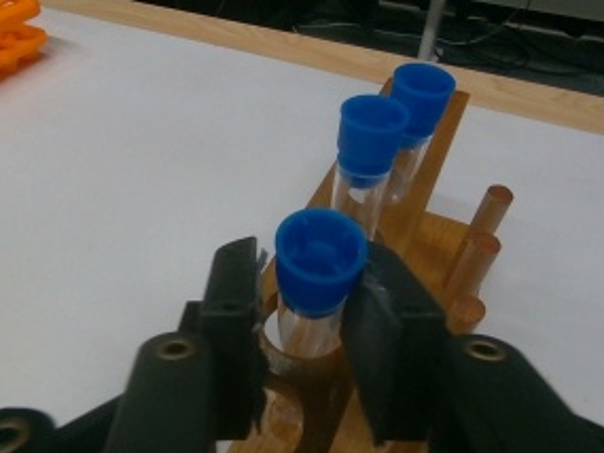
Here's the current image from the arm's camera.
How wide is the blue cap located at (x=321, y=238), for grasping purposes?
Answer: Maybe 1.6 centimeters.
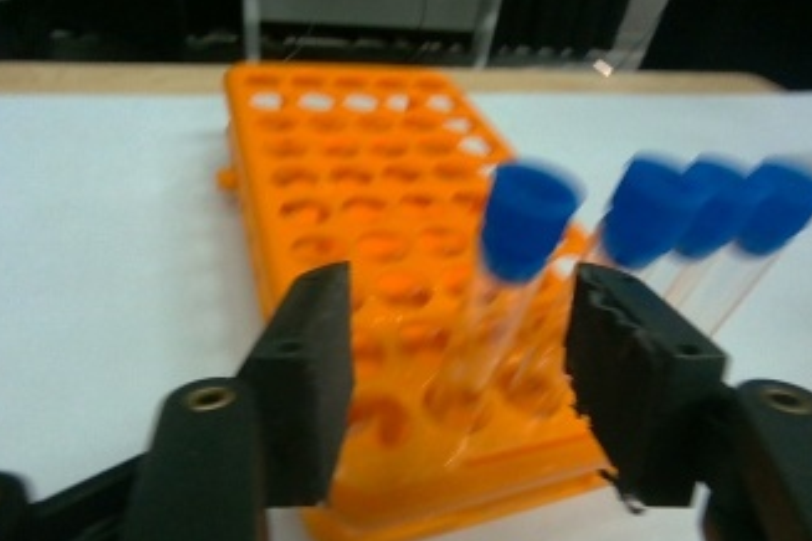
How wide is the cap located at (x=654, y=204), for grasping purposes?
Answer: Maybe 1.4 centimeters.
